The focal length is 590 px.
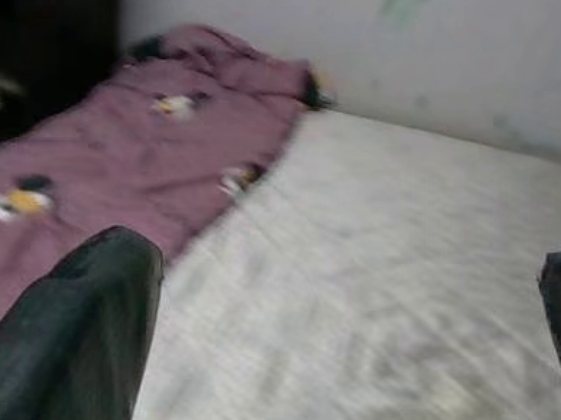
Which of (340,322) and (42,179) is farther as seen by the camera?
(42,179)

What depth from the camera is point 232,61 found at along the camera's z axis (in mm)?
1391

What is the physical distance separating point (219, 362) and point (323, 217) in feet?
1.23

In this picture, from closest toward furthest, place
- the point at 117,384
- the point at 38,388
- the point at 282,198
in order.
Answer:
the point at 38,388 < the point at 117,384 < the point at 282,198

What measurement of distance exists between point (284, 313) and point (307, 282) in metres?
0.08

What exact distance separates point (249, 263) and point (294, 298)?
9.4cm

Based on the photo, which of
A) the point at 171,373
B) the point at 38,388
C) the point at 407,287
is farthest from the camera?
the point at 407,287

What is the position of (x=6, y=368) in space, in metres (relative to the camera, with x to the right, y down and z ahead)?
(-0.028, 0.017, 0.062)

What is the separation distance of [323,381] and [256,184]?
1.538ft

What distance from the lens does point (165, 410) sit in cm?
58.1

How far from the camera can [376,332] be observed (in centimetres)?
72.0

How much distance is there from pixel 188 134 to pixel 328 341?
1.821 ft

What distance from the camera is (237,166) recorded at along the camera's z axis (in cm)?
102.7

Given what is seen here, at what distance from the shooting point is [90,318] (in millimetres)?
71

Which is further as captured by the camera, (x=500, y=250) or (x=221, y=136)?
(x=221, y=136)

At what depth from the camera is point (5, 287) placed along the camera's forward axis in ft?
2.26

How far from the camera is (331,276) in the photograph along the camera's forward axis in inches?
32.15

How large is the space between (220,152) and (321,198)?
0.661 ft

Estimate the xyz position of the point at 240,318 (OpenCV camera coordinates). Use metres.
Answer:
(-0.048, 0.133, 0.717)

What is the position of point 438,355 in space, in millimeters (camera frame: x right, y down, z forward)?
(192, 177, 695)

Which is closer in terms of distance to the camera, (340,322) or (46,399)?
(46,399)

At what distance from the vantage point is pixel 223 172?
997 mm

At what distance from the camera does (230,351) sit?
0.67 m
